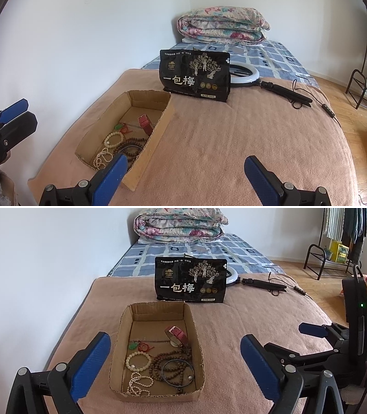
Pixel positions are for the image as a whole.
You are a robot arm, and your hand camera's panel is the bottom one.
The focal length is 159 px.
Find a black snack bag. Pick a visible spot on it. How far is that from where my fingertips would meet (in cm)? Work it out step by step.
Where the fingertips would meet: at (173, 330), depth ≈ 13.1 cm
Black snack bag: at (191, 280), depth ≈ 51.7 cm
Forward = object depth - fingertip depth = 51.7 - 13.1 = 38.6 cm
Right of the fingertips ≈ 5.7 cm
Down from the fingertips ≈ -6.3 cm
Distance = √(forward² + right² + down²) = √(38.6² + 5.7² + (-6.3)²) = 39.5 cm
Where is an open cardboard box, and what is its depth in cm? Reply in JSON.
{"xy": [120, 333], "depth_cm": 34.4}
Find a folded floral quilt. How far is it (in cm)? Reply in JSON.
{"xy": [180, 221], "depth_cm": 115.2}
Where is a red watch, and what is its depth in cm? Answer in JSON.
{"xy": [177, 334], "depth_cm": 34.3}
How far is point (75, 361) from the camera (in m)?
0.071
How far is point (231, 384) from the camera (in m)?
0.278
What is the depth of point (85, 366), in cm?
7.2
